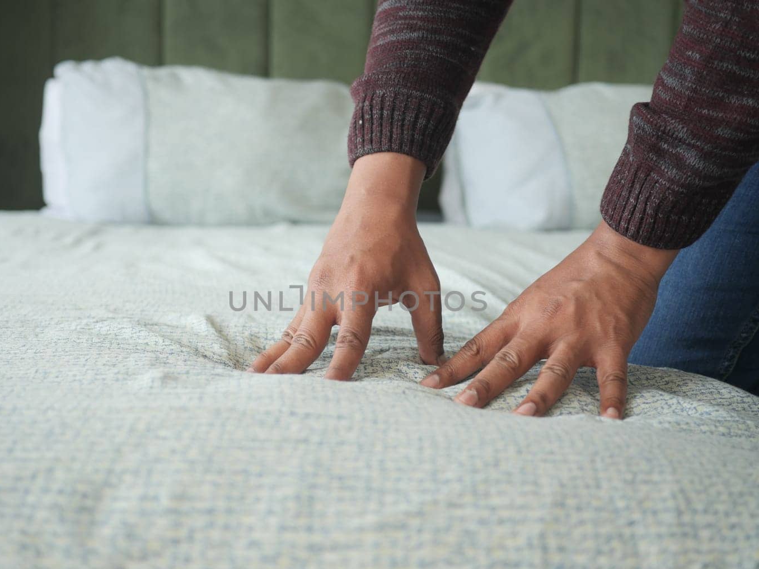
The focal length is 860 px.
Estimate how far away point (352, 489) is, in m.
0.49
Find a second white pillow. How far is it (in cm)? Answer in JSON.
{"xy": [535, 156], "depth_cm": 175.4}
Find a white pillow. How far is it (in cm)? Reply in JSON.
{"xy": [190, 144], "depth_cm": 167.2}
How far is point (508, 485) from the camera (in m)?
0.49
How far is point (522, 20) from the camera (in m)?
2.18
